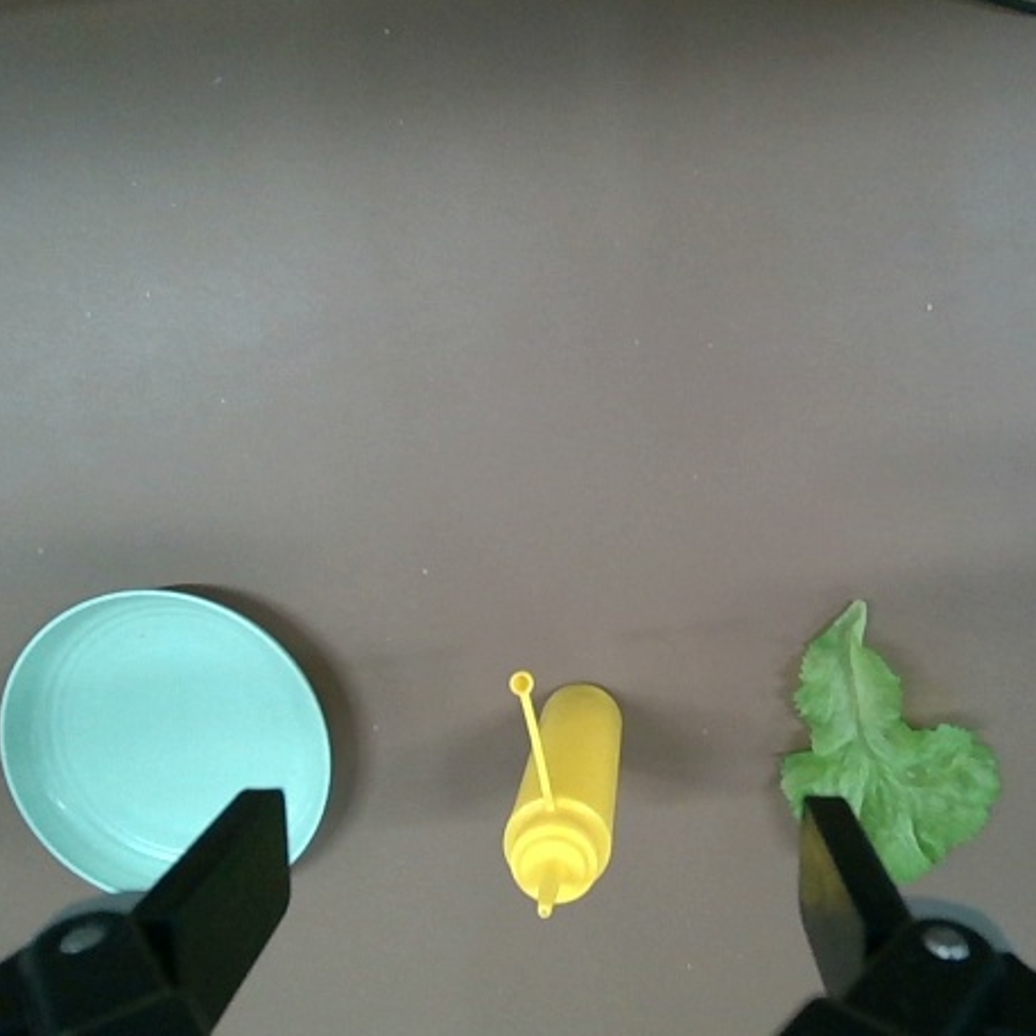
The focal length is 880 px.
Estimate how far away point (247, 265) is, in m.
0.48
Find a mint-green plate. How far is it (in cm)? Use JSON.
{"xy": [148, 706], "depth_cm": 52.5}
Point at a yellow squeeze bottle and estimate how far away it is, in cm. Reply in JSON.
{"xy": [562, 822], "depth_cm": 37.5}
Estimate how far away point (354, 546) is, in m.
0.51
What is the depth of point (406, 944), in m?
0.55
